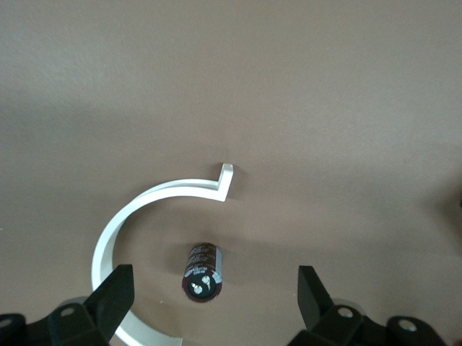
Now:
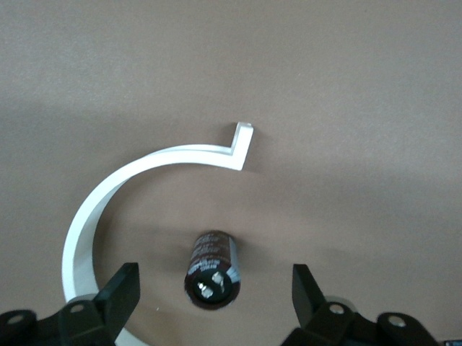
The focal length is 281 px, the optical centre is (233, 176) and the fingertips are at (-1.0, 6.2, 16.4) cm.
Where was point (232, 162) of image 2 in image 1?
[217, 195]
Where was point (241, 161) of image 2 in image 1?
[224, 195]
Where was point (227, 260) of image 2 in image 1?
[212, 267]
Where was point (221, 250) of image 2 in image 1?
[209, 259]
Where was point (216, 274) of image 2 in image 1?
[205, 277]
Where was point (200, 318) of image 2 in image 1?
[193, 309]
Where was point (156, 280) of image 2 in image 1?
[160, 280]
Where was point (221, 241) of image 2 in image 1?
[210, 251]
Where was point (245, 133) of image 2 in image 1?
[227, 175]
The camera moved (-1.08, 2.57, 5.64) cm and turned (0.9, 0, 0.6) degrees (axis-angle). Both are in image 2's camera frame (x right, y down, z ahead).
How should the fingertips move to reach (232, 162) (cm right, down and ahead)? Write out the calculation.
In image 1: (217, 195)
Lens distortion: small
Corrected for the turn = (217, 195) rotated by (-0.9, 0, -0.6) degrees = (217, 200)
Shift in y = 200 - 162 = 38 px
Pixels from centre = 200 - 176 = 24 px
Depth = (focal length · move down - pixels from centre · move ahead) / shift = (281 · 2.57 - 24 · 5.64) / 38 = (722.17 - 135.36) / 38 = 586.81 / 38 = 15.4 cm
Right of the camera = (x - centre x) · depth / focal length = (232 - 233) · 15.4 / 281 = -0.1 cm
Down from the camera = (y - centre y) · depth / focal length = (162 - 176) · 15.4 / 281 = -0.8 cm
Offset = (right, down, depth) - fingertips = (-0.1, -0.8, 15.4) - (-1.0, 6.2, 16.4) = (0.9, -7.0, -1.0) cm
Would closing now pinch that exact spot? no
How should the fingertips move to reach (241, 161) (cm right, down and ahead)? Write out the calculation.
In image 1: (224, 195)
Lens distortion: small
Corrected for the turn = (224, 195) rotated by (-0.9, 0, -0.6) degrees = (224, 200)
Shift in y = 200 - 161 = 39 px
Pixels from centre = 200 - 176 = 24 px
Depth = (focal length · move down - pixels from centre · move ahead) / shift = (281 · 2.57 - 24 · 5.64) / 39 = (722.17 - 135.36) / 39 = 586.81 / 39 = 15.0 cm
Right of the camera = (x - centre x) · depth / focal length = (241 - 233) · 15.0 / 281 = 0.4 cm
Down from the camera = (y - centre y) · depth / focal length = (161 - 176) · 15.0 / 281 = -0.8 cm
Offset = (right, down, depth) - fingertips = (0.4, -0.8, 15.0) - (-1.0, 6.2, 16.4) = (1.4, -7.0, -1.4) cm
Would closing now pinch that exact spot? no
